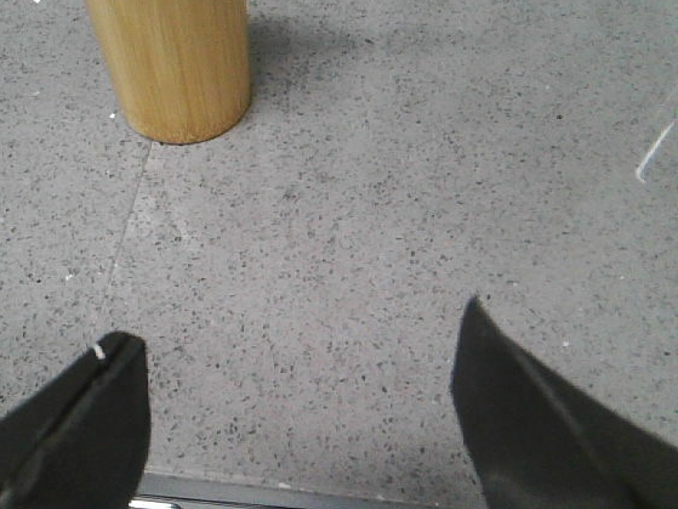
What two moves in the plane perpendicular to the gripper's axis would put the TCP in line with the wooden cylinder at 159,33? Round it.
To center the wooden cylinder at 159,33 on the tool axis, the gripper moves 3 inches to the left and 2 inches up.
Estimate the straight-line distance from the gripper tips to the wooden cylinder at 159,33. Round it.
The gap between the jaw tips and the wooden cylinder at 159,33 is about 8 inches.
